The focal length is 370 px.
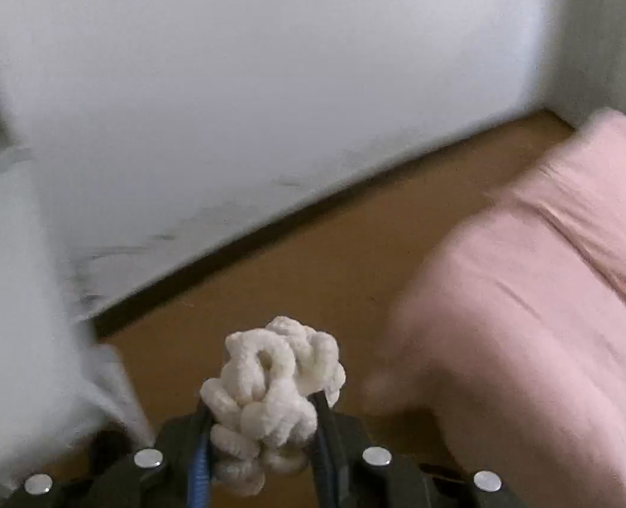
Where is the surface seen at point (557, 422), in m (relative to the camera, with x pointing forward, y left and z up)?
(0.340, -0.311, -0.189)

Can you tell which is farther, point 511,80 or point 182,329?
point 511,80

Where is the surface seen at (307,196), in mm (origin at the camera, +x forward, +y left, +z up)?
(1111, 15, 177)

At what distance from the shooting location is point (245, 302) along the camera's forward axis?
968mm

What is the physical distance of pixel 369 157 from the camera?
1198mm

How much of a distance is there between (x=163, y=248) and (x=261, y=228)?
299 mm

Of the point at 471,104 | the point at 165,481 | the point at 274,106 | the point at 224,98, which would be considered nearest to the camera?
the point at 165,481

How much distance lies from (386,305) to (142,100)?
776 millimetres

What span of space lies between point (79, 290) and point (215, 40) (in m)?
0.661

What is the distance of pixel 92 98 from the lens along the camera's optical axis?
0.556 metres

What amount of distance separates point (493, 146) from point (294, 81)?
4.117ft

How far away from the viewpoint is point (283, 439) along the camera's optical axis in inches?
3.14

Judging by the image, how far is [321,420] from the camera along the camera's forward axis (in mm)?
85

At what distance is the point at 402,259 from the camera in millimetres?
1093

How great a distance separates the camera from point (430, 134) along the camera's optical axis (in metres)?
1.359

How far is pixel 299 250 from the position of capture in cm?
110.2

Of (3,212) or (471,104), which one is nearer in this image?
(3,212)

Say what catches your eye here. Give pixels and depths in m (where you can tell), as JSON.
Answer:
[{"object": "pink cover", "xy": [589, 327]}, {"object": "brown floor", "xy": [260, 280], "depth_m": 1.021}, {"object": "white wall", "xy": [260, 59], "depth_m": 0.752}]
